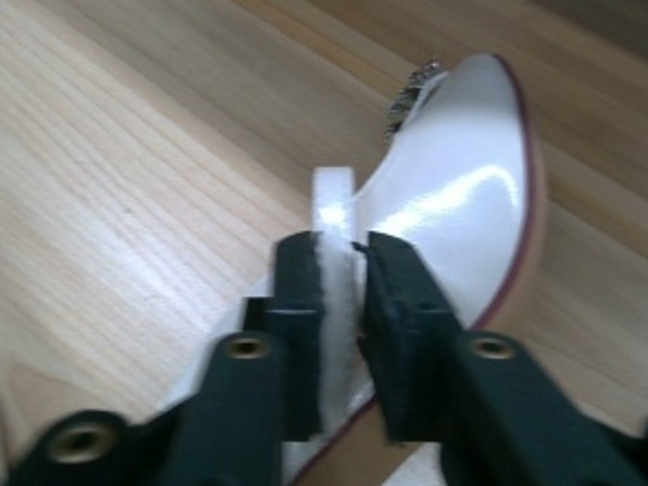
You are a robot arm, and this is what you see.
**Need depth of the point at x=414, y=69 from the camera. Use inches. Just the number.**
9.4

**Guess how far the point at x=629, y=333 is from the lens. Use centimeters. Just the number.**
18.5

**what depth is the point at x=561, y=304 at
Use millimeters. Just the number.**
188

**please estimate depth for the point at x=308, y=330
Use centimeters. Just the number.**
7.5

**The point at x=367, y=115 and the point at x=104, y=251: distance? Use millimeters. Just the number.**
134

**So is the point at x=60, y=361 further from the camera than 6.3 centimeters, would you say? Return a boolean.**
true

